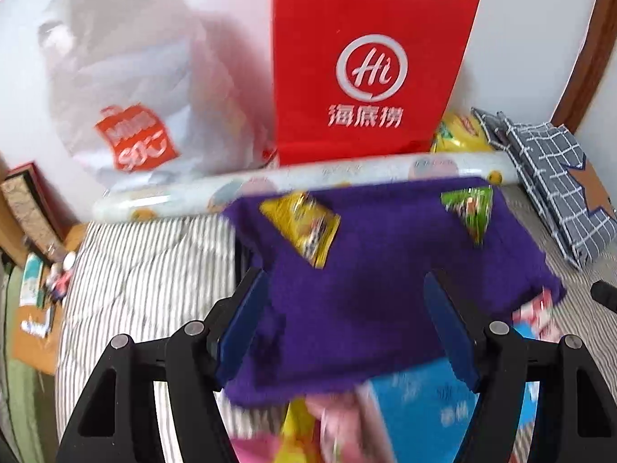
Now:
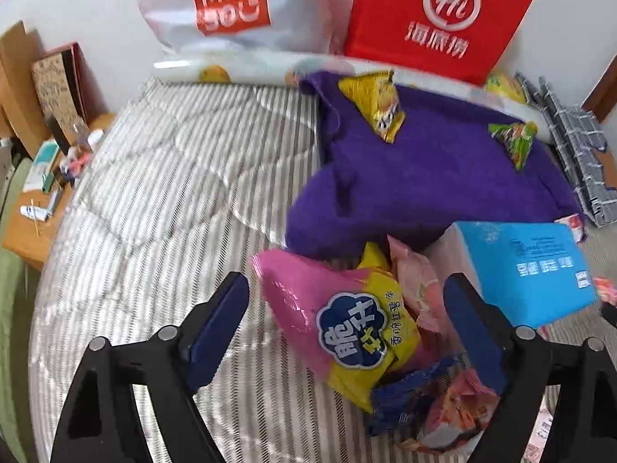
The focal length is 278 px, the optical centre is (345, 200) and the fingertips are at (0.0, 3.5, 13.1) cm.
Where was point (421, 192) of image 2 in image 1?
[359, 318]
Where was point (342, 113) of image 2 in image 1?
[267, 243]
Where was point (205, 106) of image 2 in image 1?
[145, 251]
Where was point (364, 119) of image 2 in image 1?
[290, 245]
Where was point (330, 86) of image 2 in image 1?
[251, 214]
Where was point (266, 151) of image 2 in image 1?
[200, 300]
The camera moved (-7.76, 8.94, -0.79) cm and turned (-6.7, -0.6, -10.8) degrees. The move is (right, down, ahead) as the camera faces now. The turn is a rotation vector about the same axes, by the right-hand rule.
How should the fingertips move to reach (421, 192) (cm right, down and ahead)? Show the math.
Match in image 1: (359, 318)
Lens distortion: too large to triangulate
Depth ≈ 25.9 cm
Right of the camera = (x - centre x) × depth / focal length = (421 - 345) × 25.9 / 278 = 7.1 cm
Down from the camera = (y - centre y) × depth / focal length = (192 - 200) × 25.9 / 278 = -0.7 cm
Offset = (right, down, depth) - fingertips = (7.1, -0.7, 25.9) - (0.0, 3.5, 13.1) = (7.1, -4.2, 12.8) cm
Between the fingers? no
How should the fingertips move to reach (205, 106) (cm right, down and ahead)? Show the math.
Match in image 1: (145, 251)
Lens distortion: too large to triangulate
Depth ≈ 27.0 cm
Right of the camera ≈ -15.7 cm
Down from the camera ≈ -10.5 cm
Offset = (right, down, depth) - fingertips = (-15.7, -10.5, 27.0) - (0.0, 3.5, 13.1) = (-15.7, -14.0, 13.9) cm
Between the fingers? no
